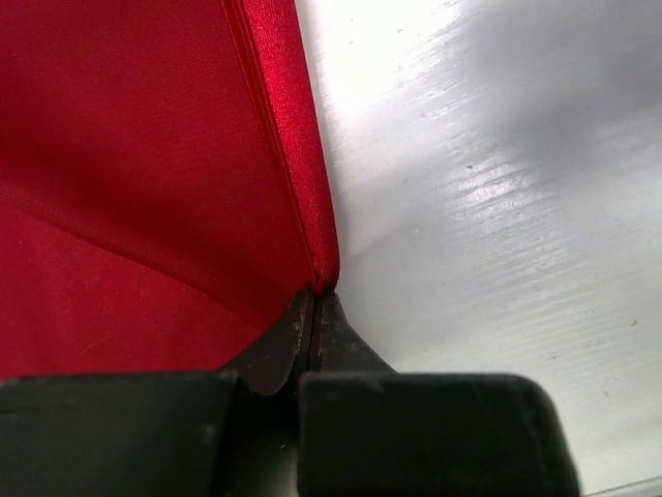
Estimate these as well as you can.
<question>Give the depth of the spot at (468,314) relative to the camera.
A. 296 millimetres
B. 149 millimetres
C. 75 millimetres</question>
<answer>B</answer>
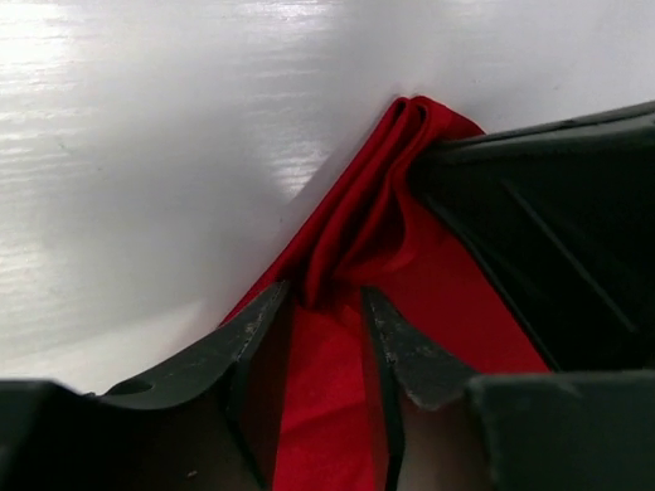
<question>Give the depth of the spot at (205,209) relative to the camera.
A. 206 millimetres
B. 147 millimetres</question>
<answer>B</answer>
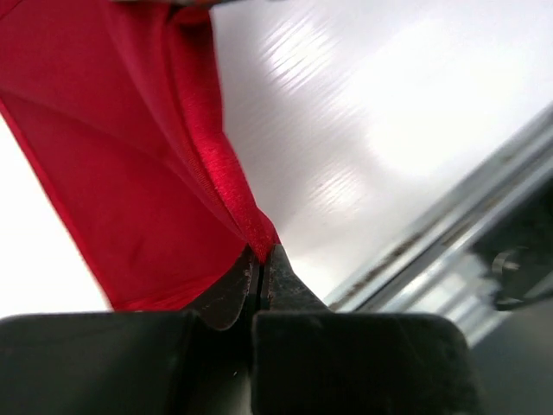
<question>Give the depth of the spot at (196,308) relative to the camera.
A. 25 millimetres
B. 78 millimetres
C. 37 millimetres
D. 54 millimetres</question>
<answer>B</answer>
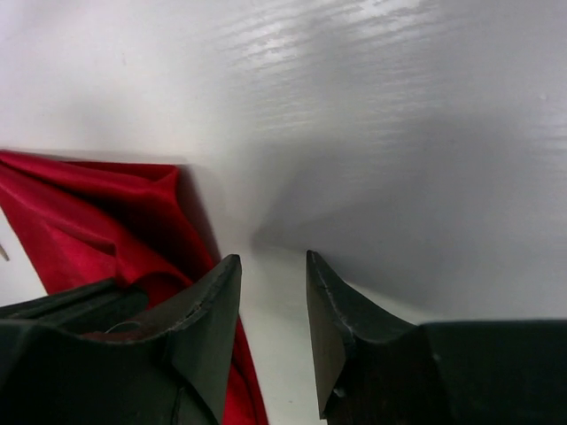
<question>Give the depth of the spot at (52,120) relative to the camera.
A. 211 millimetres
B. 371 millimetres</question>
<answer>A</answer>
